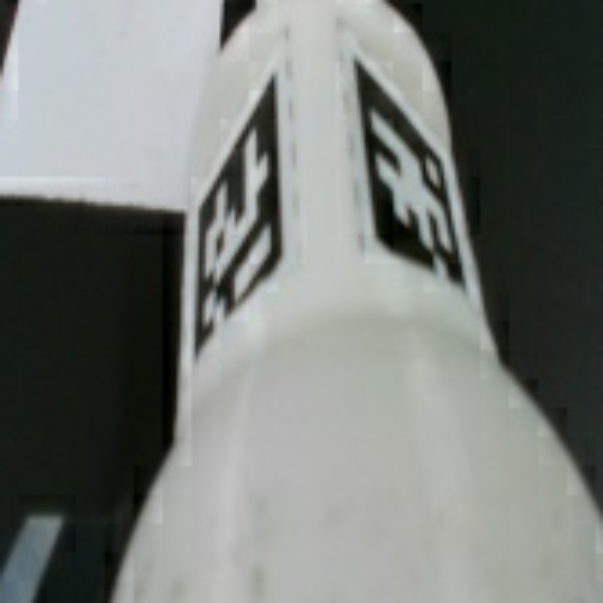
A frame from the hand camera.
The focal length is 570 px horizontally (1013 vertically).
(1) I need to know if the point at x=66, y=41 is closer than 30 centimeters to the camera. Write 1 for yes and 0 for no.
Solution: 1
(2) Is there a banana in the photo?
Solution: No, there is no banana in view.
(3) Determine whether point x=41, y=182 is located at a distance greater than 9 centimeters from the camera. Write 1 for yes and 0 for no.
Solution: 1
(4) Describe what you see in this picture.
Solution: A blurry close-up shows a white, rounded object with two black-and-white patterned markers on it, against a dark background with a plain white surface at the upper left.
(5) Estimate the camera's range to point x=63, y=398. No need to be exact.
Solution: 12 centimeters
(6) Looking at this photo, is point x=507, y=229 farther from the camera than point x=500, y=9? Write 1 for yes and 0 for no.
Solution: 0
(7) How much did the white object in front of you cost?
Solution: Can't tell from the photo.
